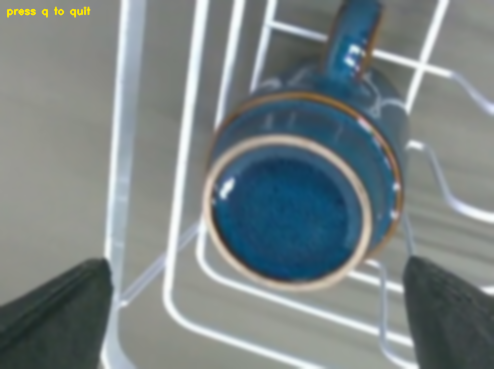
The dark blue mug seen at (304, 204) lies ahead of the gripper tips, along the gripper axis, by 1.7 cm.
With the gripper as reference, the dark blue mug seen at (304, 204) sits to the right.
